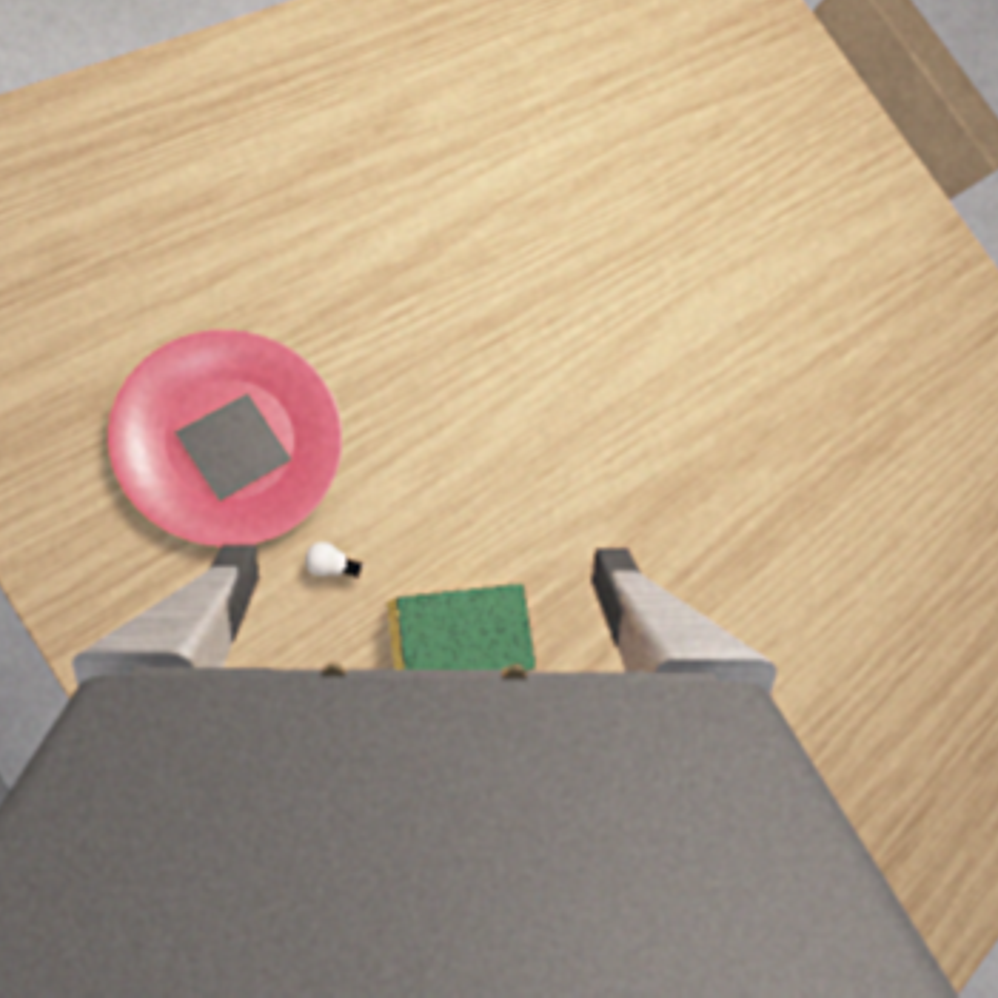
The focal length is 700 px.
the tile near [232, 446] horizontal side vs hand:
left
forward gap from fingertips along the approach axis to the tile near [232, 446]:
31 centimetres
TCP correction for the sponge near [463, 628]:
3 centimetres to the right and 20 centimetres down
